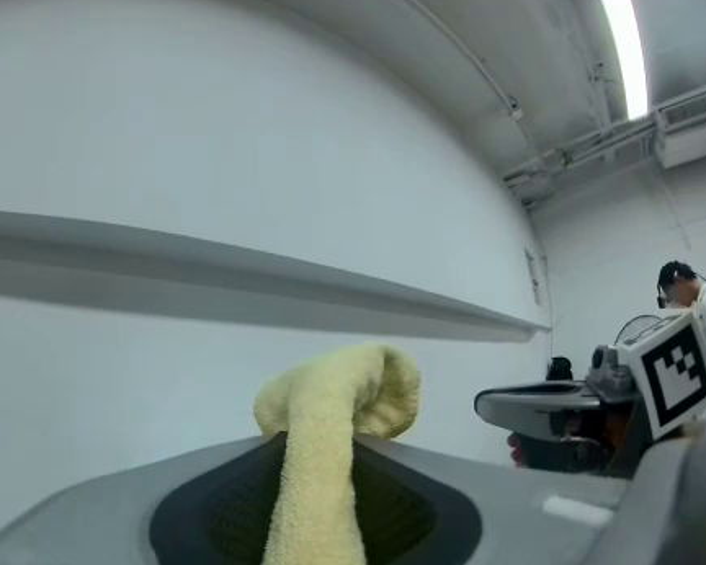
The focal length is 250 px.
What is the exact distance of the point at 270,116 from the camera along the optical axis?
709 mm

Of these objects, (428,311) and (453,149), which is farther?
(453,149)

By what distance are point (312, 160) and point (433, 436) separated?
123.1cm

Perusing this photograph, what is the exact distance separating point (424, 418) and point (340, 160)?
1.097 metres

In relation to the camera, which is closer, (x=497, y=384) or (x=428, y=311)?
(x=428, y=311)

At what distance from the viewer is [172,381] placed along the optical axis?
46.6cm

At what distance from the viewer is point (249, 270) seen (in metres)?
0.647

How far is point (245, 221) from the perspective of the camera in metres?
0.551

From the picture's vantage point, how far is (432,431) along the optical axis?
0.999 m

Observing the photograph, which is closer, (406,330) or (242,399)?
(242,399)

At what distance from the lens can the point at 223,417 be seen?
514mm

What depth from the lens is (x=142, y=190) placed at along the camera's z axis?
16.11 inches

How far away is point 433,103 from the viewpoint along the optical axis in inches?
74.79

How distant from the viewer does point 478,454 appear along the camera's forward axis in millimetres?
1225

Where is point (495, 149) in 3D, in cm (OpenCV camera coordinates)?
(150.6, -139.9, 234.7)

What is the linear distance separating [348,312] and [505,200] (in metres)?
2.430

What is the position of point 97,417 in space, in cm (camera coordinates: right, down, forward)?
(-56.9, 29.2, 32.4)

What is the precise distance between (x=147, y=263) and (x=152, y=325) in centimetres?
16.5

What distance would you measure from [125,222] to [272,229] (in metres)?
0.334

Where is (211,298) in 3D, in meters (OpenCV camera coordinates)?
(-0.375, 0.035, 0.590)

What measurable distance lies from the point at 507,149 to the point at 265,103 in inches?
103.39

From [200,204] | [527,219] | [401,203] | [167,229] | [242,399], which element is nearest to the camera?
[167,229]

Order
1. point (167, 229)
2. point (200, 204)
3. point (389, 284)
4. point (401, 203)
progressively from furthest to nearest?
point (401, 203) → point (389, 284) → point (200, 204) → point (167, 229)
